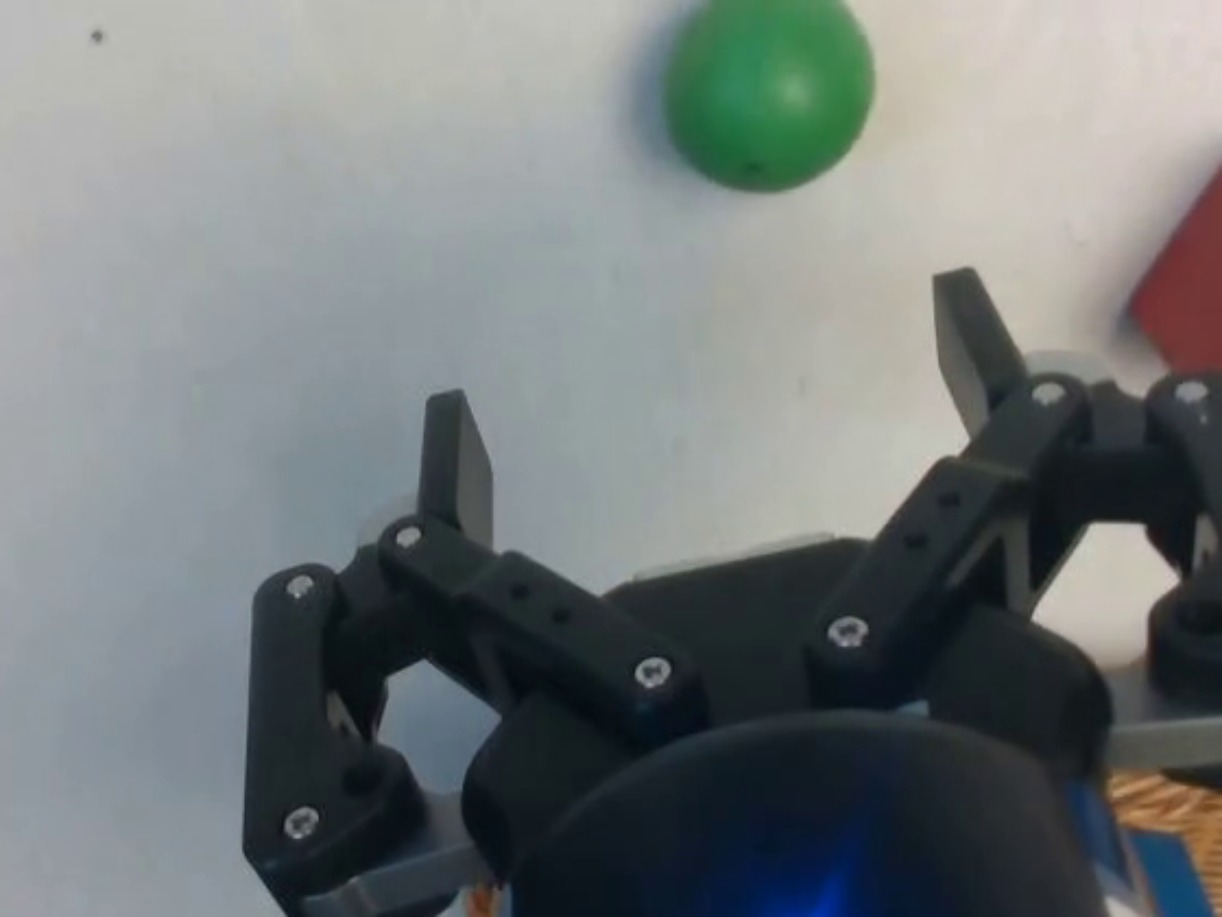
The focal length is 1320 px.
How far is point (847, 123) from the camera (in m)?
0.272
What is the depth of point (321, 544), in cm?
38.8
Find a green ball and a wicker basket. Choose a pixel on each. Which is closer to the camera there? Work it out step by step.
Green ball: pixel (771, 81), depth ≈ 26.4 cm
Wicker basket: pixel (1151, 802), depth ≈ 42.0 cm
Depths: 26.4 < 42.0
Answer: green ball
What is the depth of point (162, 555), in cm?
39.3
